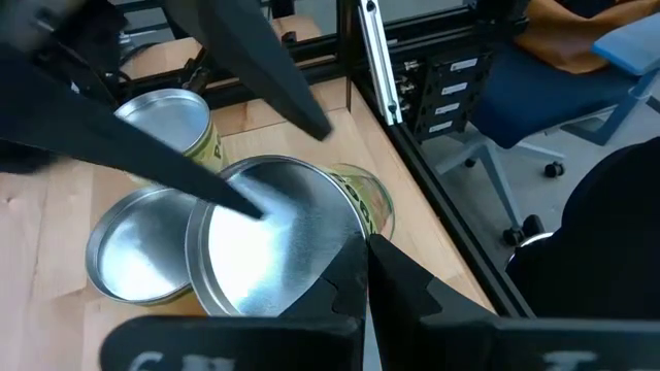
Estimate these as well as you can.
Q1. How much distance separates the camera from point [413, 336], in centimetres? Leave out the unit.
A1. 6

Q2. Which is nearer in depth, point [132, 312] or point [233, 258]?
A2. point [233, 258]

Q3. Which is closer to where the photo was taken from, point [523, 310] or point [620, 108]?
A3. point [523, 310]

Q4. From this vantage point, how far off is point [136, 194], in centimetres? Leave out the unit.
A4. 19

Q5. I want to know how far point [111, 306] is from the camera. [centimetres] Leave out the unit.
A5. 29

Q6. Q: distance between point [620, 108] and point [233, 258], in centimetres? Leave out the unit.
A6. 100

